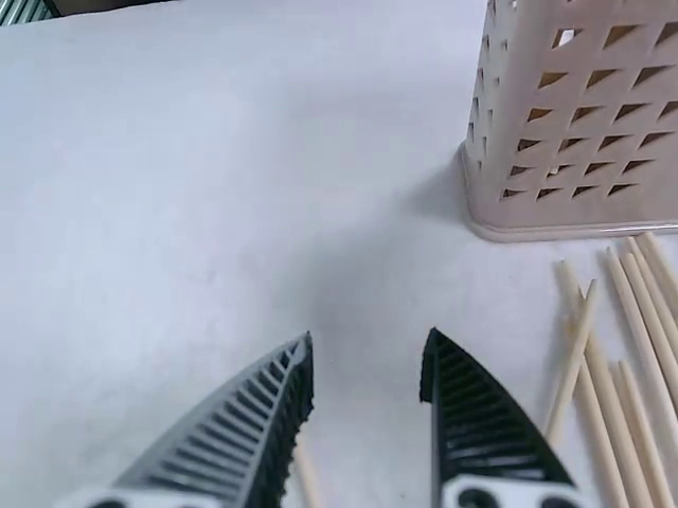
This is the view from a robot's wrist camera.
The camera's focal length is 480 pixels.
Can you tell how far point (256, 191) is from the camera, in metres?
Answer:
approx. 0.293 metres
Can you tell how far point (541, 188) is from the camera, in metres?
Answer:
approx. 0.222 metres
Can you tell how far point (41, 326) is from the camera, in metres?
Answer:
approx. 0.263 metres
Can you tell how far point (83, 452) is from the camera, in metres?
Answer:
approx. 0.223 metres
